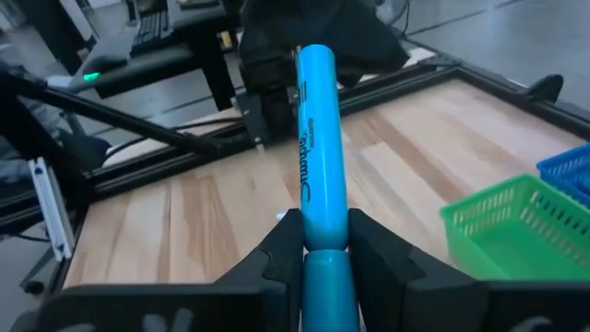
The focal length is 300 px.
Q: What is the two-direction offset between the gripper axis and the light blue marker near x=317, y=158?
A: 0.003 m to the left; 0.021 m up.
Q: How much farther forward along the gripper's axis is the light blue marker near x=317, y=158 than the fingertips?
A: 0.007 m.
